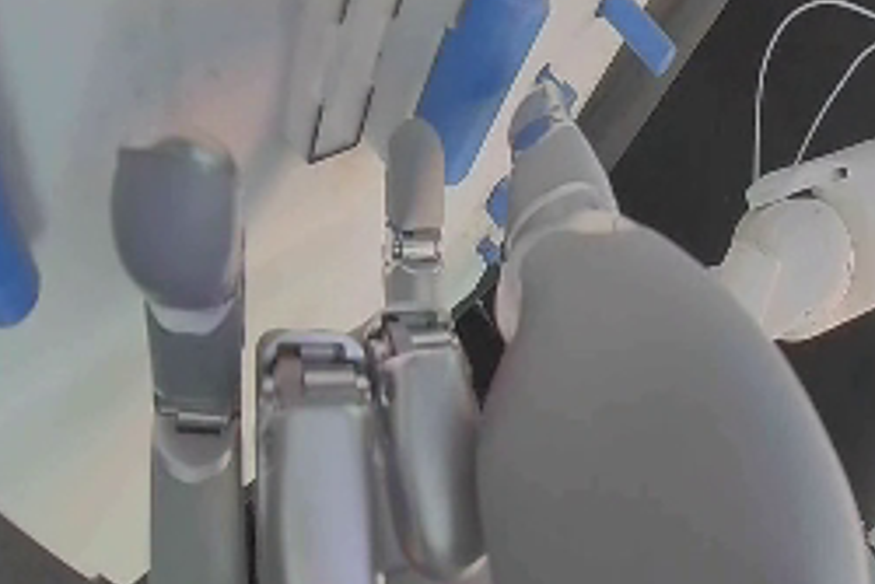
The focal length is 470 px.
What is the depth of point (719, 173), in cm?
72.6
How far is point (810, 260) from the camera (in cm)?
29.3
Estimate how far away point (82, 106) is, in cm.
6.7
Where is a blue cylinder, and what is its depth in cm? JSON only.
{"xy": [505, 8], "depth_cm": 11.6}
